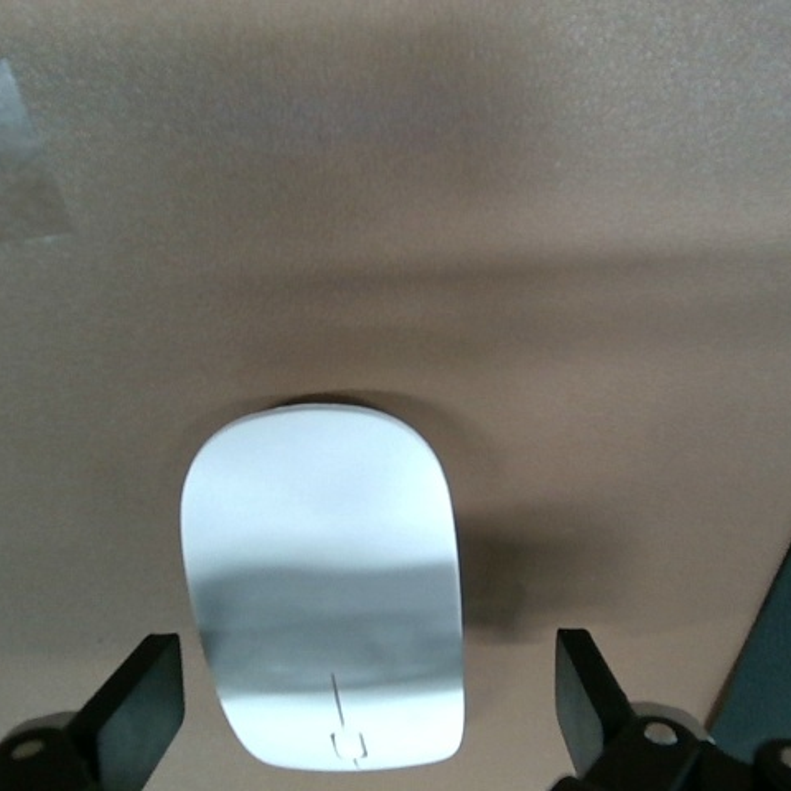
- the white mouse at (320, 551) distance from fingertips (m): 0.043
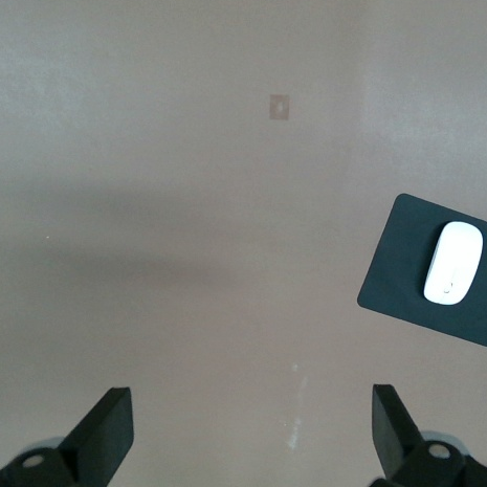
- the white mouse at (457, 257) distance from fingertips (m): 0.431
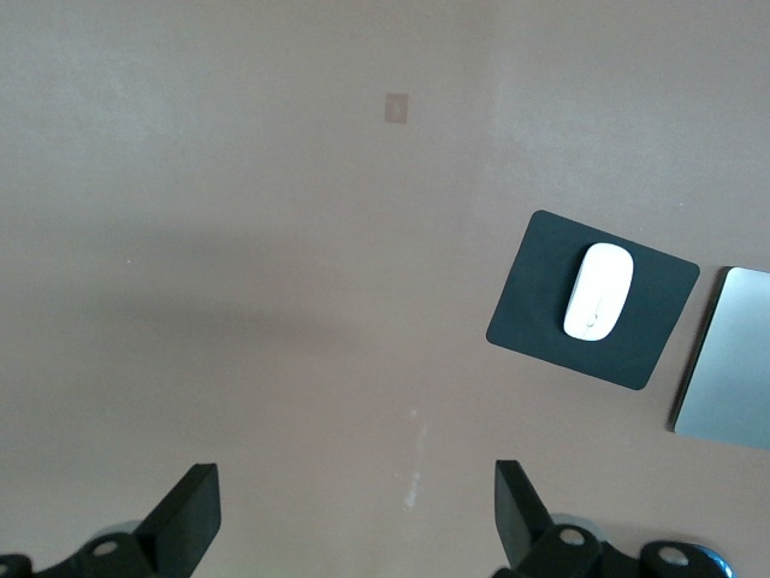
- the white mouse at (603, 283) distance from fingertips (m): 0.434
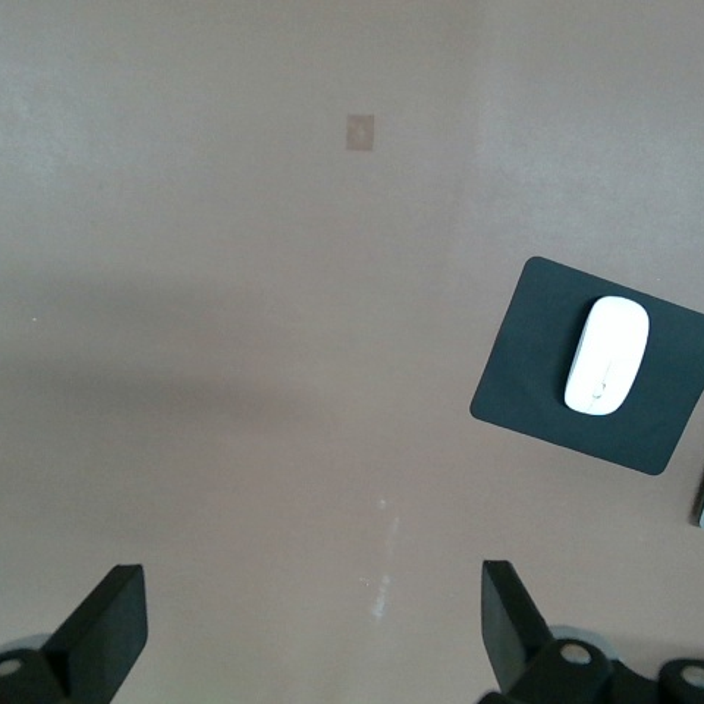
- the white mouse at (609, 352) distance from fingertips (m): 0.433
